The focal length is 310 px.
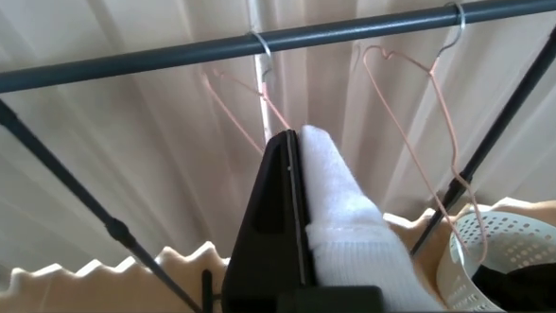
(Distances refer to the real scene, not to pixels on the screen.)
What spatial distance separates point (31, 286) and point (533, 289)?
2.017m

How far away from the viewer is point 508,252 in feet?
4.105

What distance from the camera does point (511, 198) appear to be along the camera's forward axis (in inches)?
56.43

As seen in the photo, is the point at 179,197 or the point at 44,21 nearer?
the point at 44,21

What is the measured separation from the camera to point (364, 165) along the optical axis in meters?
1.098

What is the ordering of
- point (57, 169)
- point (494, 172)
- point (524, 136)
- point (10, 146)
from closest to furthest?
1. point (57, 169)
2. point (10, 146)
3. point (524, 136)
4. point (494, 172)

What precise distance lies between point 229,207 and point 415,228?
35.73 inches

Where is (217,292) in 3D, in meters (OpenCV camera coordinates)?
(-0.257, 0.582, 1.318)

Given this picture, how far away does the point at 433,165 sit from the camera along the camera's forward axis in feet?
3.700

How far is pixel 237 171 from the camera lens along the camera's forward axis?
99.4cm

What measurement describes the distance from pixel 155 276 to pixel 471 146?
4.535 ft

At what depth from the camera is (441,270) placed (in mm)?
1220

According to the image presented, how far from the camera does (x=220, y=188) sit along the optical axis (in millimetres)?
1034

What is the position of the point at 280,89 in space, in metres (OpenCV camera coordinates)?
(0.005, -0.161, 0.741)

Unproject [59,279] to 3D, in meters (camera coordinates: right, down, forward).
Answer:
(-1.016, 0.571, 1.413)

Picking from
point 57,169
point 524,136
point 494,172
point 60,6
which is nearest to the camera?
point 57,169

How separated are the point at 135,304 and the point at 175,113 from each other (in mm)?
1013

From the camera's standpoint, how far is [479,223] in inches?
46.75

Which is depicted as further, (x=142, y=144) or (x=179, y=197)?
(x=179, y=197)

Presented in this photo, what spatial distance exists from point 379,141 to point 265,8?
0.577 metres

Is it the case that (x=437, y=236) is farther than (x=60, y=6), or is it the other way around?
(x=437, y=236)

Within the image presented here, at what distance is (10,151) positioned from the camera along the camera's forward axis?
768mm

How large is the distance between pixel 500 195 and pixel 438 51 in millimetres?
1021
